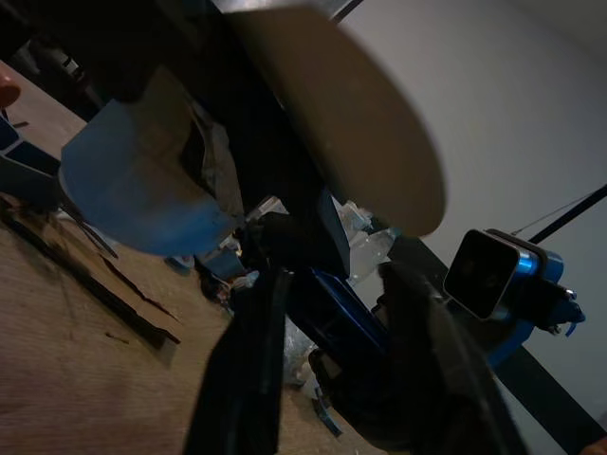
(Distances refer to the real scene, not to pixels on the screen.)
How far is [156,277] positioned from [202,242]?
10.11 inches

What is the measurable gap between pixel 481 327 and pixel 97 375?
231 millimetres

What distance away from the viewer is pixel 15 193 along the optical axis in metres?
0.285

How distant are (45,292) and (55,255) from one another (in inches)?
1.56

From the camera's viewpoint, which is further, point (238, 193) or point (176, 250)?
point (176, 250)

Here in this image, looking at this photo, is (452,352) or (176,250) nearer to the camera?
(452,352)

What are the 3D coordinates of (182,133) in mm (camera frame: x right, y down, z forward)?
(-42, -31, 129)

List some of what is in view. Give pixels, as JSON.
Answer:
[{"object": "blue card", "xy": [143, 189]}]

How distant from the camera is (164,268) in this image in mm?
432

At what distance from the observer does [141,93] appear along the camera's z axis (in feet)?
0.365

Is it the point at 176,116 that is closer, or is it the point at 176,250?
the point at 176,116

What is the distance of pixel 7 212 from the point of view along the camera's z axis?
10.52 inches

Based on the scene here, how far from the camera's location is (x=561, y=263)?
0.210 m

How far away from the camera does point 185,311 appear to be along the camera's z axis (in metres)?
0.396

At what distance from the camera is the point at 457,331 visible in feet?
0.247

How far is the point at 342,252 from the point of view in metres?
0.174

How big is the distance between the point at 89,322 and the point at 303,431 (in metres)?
0.274

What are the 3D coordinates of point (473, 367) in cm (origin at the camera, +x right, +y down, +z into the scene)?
(2.9, 2.5, 6.8)
